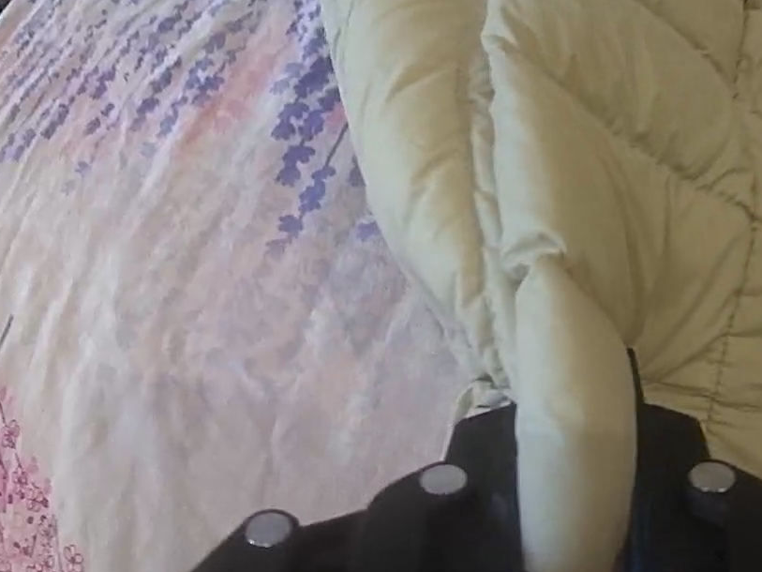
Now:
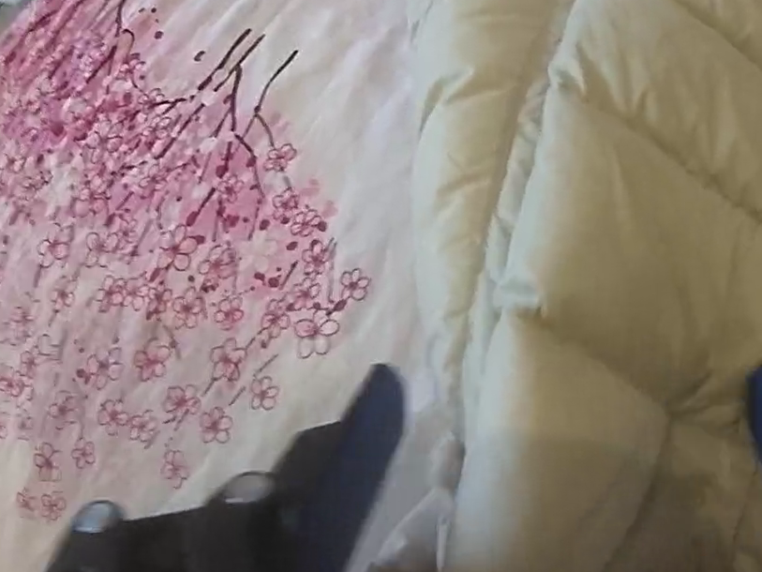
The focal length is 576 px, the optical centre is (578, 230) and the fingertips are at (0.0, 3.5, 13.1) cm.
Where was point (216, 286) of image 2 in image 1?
out of view
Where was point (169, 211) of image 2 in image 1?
out of view
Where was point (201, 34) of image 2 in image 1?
out of view
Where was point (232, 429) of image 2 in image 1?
out of view
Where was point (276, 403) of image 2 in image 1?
out of view
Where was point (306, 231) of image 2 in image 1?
[35, 507]
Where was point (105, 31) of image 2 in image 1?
out of view
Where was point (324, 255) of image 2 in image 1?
[51, 530]
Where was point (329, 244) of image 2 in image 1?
[51, 520]
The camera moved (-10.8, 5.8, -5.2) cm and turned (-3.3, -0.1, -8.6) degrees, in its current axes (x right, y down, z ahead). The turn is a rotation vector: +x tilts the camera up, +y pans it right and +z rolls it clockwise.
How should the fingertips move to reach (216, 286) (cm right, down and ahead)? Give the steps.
Match in image 1: out of view, so can't triangulate
Depth ≈ 15.1 cm
Right of the camera ≈ -11.1 cm
Down from the camera ≈ 1.7 cm
From the fingertips = (right, down, depth) - fingertips = (-11.1, 1.7, 15.1) - (0.0, 3.5, 13.1) = (-11.1, -1.8, 2.0) cm
Would the fingertips close on that exact spot? no
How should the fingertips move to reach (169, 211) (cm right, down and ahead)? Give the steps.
Match in image 1: out of view, so can't triangulate
Depth ≈ 15.4 cm
Right of the camera ≈ -13.4 cm
Down from the camera ≈ -0.6 cm
From the fingertips = (right, down, depth) - fingertips = (-13.4, -0.6, 15.4) - (0.0, 3.5, 13.1) = (-13.4, -4.1, 2.3) cm
Would the fingertips close on that exact spot? no
